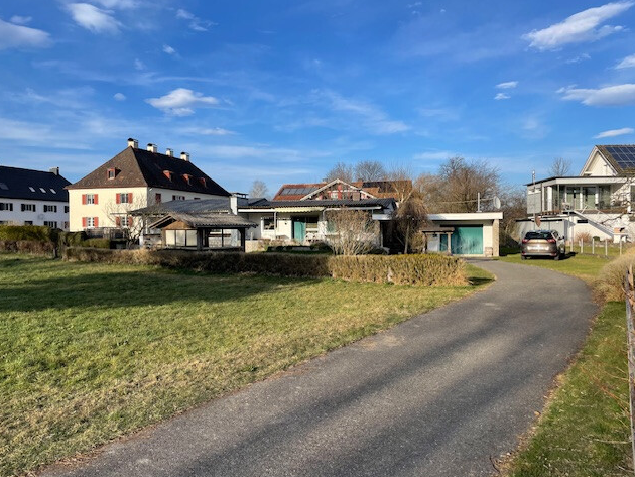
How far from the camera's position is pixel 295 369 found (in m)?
5.76

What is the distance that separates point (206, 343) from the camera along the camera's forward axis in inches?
287

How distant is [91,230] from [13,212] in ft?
64.9

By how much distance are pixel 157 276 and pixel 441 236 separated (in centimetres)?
1909

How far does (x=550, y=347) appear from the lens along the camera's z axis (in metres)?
6.66

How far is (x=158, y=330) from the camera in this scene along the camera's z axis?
8.38m

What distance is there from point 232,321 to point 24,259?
68.0ft

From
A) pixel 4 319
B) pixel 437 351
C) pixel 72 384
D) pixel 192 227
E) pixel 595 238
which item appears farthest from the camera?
pixel 595 238

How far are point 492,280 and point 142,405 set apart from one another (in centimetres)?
1318

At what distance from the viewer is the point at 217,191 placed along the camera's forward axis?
207 feet

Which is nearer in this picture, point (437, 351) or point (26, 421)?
point (26, 421)

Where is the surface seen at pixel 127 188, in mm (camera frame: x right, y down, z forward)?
(-21553, -5717, 49744)

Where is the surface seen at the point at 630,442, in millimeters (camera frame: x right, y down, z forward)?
(2480, 1613, 3476)

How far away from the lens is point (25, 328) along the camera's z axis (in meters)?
8.54

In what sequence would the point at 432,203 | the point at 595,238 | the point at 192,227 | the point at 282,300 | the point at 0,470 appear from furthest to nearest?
the point at 432,203 → the point at 595,238 → the point at 192,227 → the point at 282,300 → the point at 0,470

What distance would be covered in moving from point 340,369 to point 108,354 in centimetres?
365

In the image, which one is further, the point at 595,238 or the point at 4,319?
the point at 595,238

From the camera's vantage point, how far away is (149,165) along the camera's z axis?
5315 cm

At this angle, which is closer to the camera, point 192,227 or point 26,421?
point 26,421

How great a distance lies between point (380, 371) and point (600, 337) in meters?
3.98

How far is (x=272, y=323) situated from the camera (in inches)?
349

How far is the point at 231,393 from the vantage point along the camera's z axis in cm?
490

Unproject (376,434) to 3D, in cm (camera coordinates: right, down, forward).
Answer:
(52, 172, 386)
